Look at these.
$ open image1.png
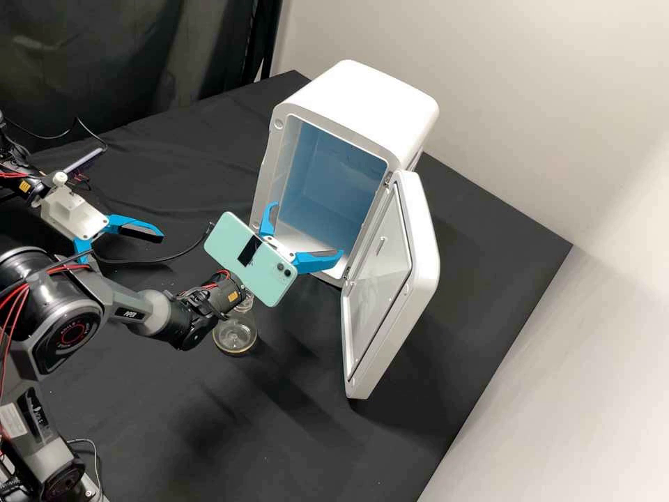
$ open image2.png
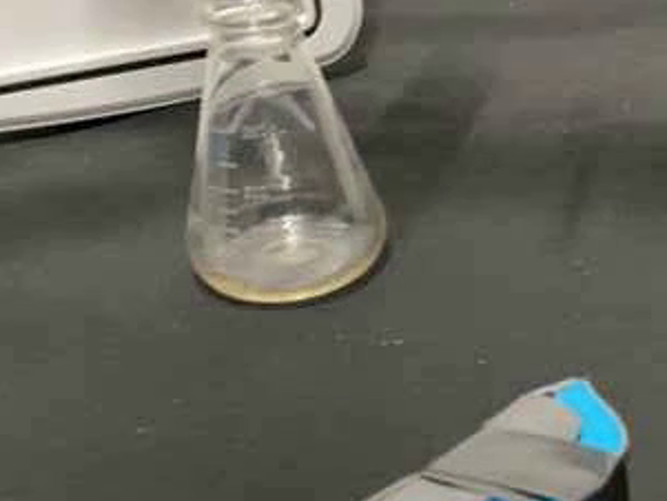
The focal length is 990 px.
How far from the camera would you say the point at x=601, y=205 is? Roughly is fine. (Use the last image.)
Around 17 inches.
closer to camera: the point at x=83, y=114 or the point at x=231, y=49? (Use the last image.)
The point at x=231, y=49.
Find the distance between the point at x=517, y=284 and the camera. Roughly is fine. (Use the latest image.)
Around 15 inches.
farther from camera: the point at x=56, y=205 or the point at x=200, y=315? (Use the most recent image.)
The point at x=56, y=205.
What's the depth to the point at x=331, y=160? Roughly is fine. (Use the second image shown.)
Around 15 inches.
